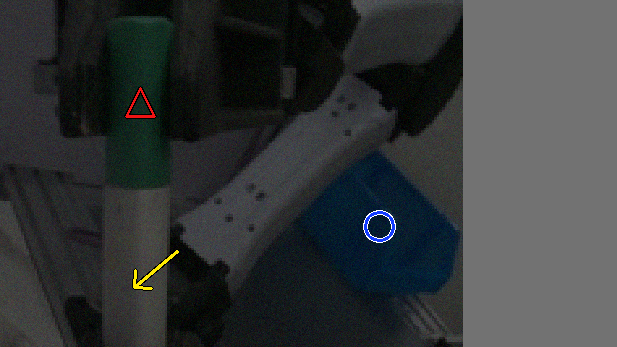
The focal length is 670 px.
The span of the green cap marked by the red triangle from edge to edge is 1.1 cm.
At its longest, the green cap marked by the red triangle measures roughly 3.1 cm.
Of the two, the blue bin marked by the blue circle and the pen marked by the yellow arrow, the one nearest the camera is the pen.
